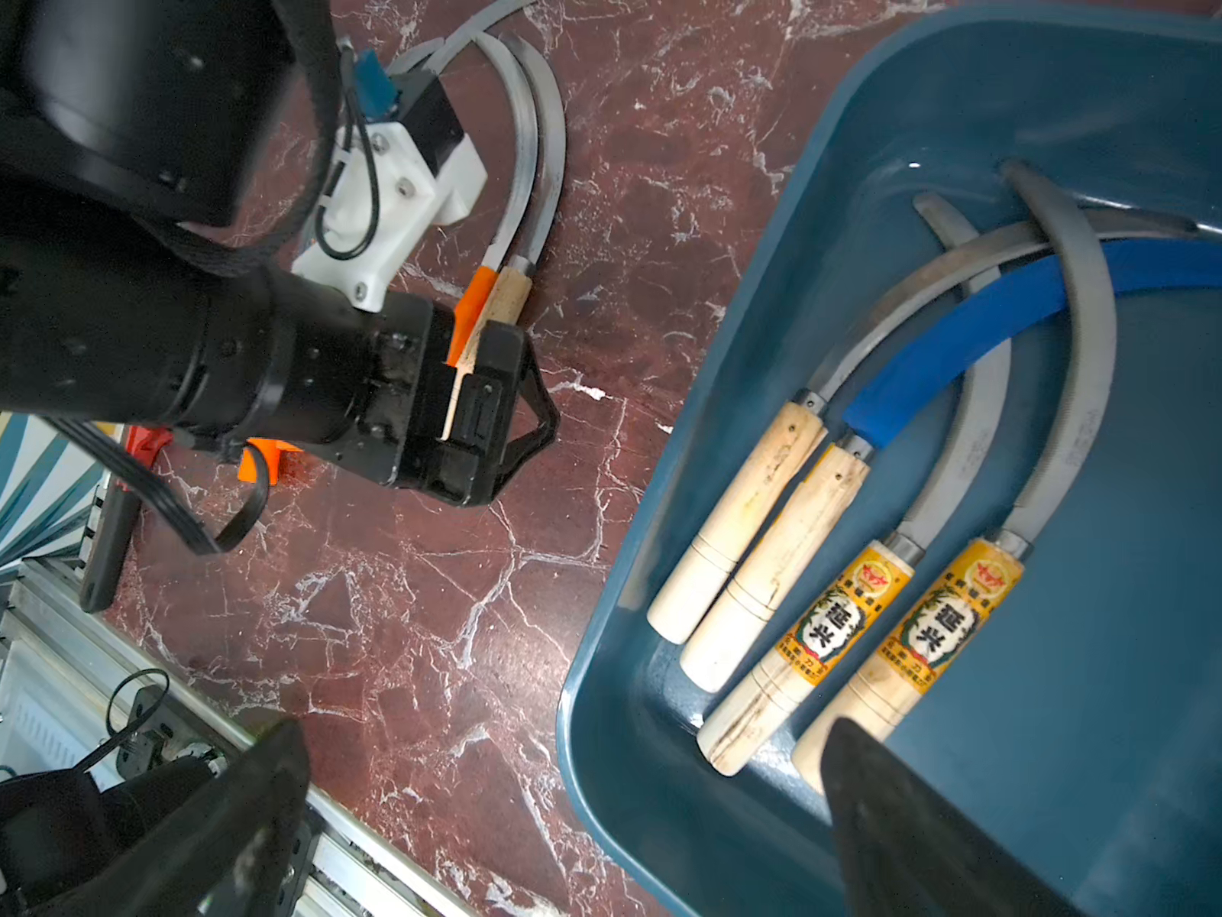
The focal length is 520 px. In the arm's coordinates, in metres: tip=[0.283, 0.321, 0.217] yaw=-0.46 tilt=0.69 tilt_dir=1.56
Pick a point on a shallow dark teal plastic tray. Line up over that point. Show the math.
Shallow dark teal plastic tray: at (1110, 730)
Spot straight below the gripper: (680, 611)
Gap right in the image ≈ 0.175 m
Gap up in the image ≈ -0.038 m
Image right, in the arm's axes = (cos(yaw), sin(yaw)) = (cos(-0.46), sin(-0.46)) = (0.896, -0.444)
Image up, in the arm's axes = (-sin(yaw), cos(yaw)) = (0.444, 0.896)
Move = gap right * image right + gap up * image up = 0.175 * (0.896, -0.444) + (-0.038) * (0.444, 0.896) = (0.140, -0.112) m
Target = tip + move = (0.283, 0.321) + (0.140, -0.112) = (0.423, 0.209) m
Distance to move = sqrt(0.140^2 + (-0.112)^2) = 0.179 m
Lined up before moving (within 0.02 m)? 0.179 >= 0.02, so no
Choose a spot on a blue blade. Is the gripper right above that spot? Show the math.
Blue blade: at (1024, 297)
Spot straight below the gripper: (680, 611)
Gap right in the image ≈ 0.155 m
Gap up in the image ≈ 0.136 m
Image right, in the arm's axes = (cos(yaw), sin(yaw)) = (cos(-0.46), sin(-0.46)) = (0.896, -0.444)
Image up, in the arm's axes = (-sin(yaw), cos(yaw)) = (0.444, 0.896)
Move = gap right * image right + gap up * image up = 0.155 * (0.896, -0.444) + 0.136 * (0.444, 0.896) = (0.199, 0.053) m
Target = tip + move = (0.283, 0.321) + (0.199, 0.053) = (0.482, 0.374) m
Distance to move = sqrt(0.199^2 + 0.053^2) = 0.206 m
Lined up (within 0.02 m)? 0.206 >= 0.02, so no
